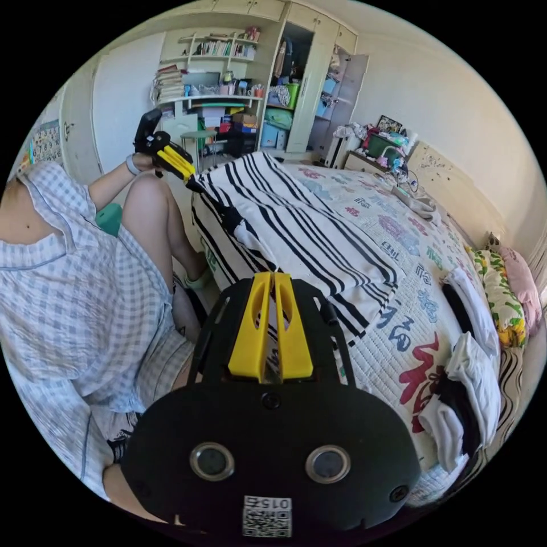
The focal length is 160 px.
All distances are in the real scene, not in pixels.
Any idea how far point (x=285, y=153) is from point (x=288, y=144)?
They're about 17.8 centimeters apart.
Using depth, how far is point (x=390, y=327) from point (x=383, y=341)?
roughly 3.8 centimeters
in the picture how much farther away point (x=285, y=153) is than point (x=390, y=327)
Approximately 201.4 centimeters.
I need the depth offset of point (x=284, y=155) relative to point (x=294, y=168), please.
By about 159.5 centimeters.
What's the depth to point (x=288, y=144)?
Depth: 213.1 centimeters.
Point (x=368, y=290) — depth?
Looks like 30.6 centimeters.
